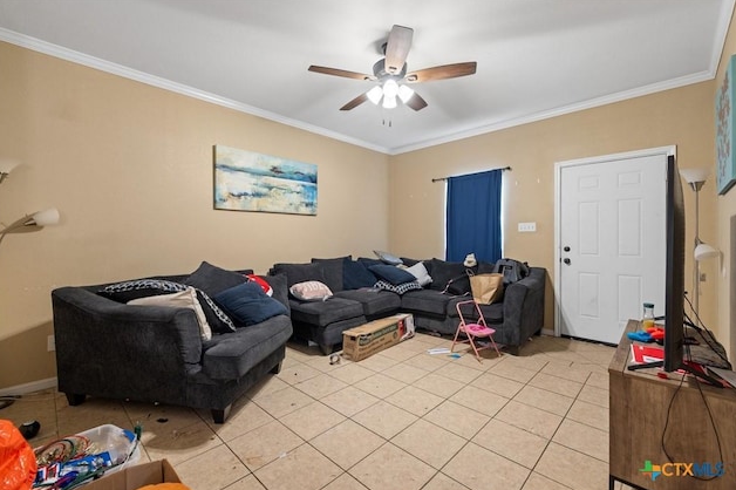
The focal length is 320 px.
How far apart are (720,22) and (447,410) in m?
3.28

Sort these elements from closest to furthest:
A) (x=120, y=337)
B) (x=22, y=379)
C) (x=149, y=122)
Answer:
1. (x=120, y=337)
2. (x=22, y=379)
3. (x=149, y=122)

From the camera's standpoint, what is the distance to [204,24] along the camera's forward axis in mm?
2277

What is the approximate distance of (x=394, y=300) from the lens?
3957 millimetres

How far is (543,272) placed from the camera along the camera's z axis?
3.81m

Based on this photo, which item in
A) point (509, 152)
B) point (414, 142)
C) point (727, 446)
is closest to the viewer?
point (727, 446)

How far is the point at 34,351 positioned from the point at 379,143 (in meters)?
4.59

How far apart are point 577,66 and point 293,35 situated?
2.43 meters

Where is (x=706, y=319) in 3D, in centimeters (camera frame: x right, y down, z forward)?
(302, 67, 290)

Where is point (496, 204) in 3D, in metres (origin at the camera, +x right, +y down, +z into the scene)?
(1.69, -0.53, 4.24)

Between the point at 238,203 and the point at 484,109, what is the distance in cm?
303

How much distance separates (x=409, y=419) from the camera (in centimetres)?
208

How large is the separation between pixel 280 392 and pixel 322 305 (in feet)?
3.38

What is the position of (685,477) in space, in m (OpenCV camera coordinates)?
(1.19, 0.87, 1.22)

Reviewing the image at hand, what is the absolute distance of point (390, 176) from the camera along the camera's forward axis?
555 cm

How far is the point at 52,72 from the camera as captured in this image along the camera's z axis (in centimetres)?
252

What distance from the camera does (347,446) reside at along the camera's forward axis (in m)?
1.81

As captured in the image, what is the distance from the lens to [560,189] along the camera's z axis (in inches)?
149

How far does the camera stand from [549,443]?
1.83m

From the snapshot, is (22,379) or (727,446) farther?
(22,379)

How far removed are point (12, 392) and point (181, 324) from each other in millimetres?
1683

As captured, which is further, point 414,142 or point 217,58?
point 414,142

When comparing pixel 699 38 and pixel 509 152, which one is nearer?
pixel 699 38
